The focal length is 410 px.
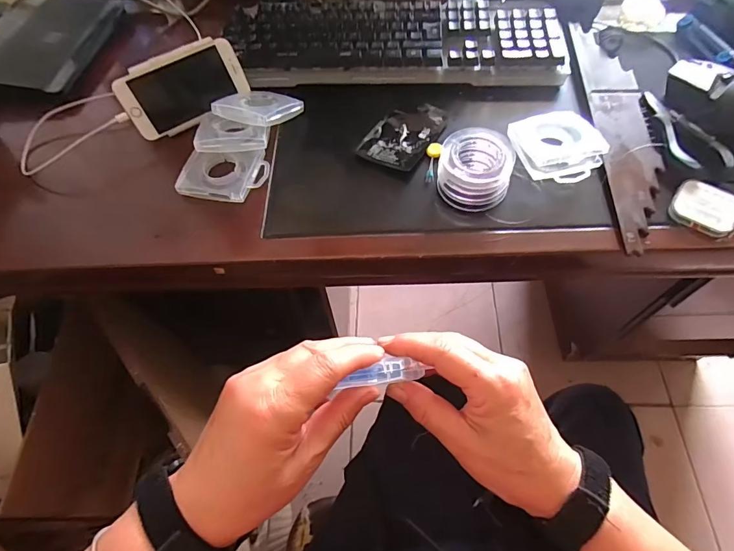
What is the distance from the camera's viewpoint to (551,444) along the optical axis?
25.2cm

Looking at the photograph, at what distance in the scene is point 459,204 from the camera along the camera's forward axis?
40.9cm

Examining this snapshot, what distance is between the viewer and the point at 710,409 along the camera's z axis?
1.000 m

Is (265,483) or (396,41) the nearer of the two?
(265,483)

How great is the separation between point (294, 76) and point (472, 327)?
85.8cm

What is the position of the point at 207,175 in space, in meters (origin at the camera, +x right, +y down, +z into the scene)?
(-0.171, -0.107, 0.441)

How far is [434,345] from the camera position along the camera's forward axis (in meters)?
0.260

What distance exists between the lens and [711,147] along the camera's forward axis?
16.07 inches

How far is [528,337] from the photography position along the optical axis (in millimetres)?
1139

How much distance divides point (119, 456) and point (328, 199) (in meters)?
0.581

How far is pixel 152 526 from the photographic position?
229 millimetres

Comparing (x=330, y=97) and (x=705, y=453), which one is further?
(x=705, y=453)

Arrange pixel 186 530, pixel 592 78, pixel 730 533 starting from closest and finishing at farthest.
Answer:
pixel 186 530
pixel 592 78
pixel 730 533

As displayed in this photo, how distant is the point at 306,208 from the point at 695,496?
110.5cm

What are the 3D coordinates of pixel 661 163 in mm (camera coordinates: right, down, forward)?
(300, -113, 411)

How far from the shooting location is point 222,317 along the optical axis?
923 mm

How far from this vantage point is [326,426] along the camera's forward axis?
9.75 inches

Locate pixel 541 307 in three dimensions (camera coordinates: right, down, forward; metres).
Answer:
(0.495, 0.093, 1.143)

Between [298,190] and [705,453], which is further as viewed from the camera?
[705,453]

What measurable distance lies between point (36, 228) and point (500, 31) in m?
0.615

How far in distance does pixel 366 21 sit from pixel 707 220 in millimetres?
447

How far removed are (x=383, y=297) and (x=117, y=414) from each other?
70.8cm

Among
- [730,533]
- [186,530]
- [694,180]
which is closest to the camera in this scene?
[186,530]
